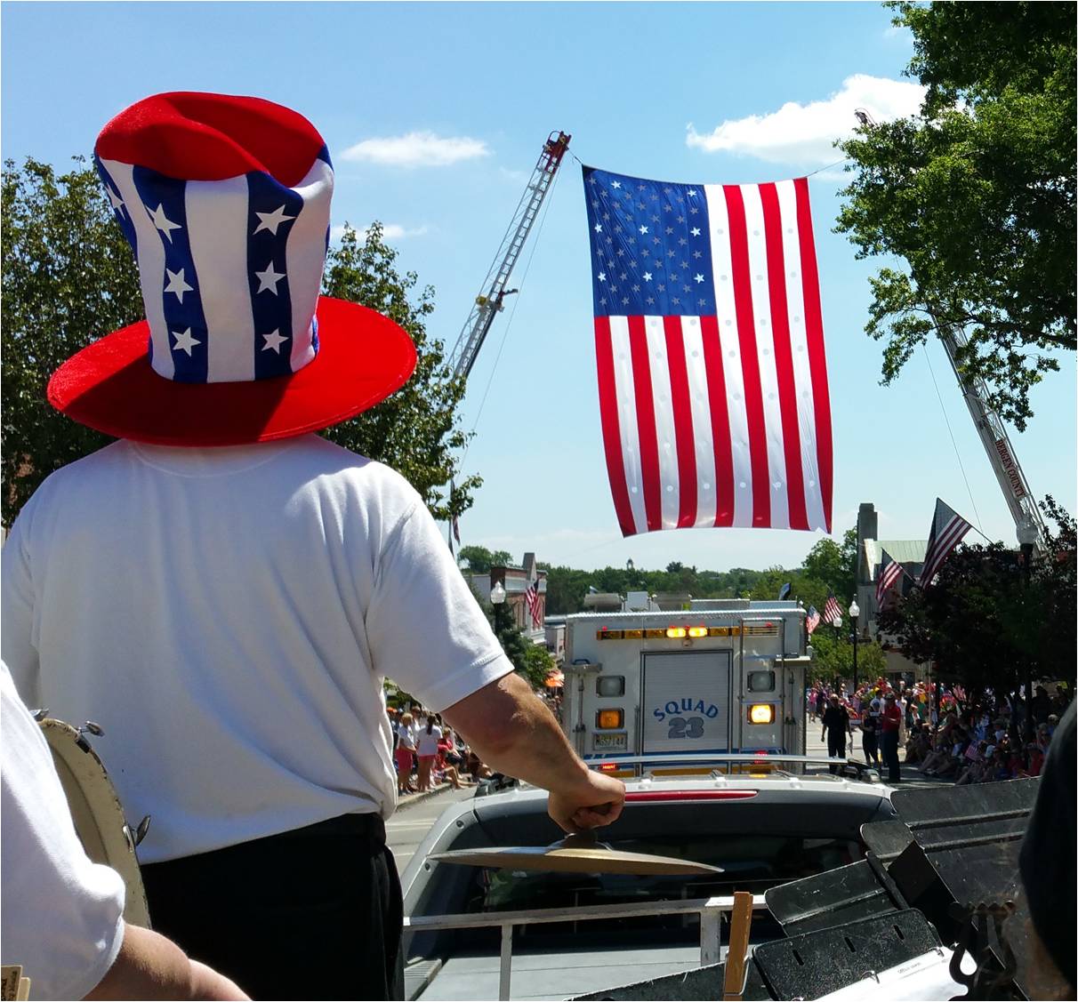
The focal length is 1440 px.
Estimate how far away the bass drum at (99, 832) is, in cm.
210.9
